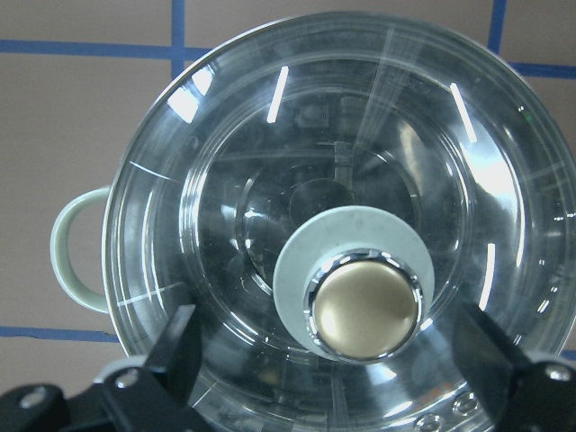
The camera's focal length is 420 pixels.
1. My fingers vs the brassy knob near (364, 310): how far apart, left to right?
right: 1.4 centimetres
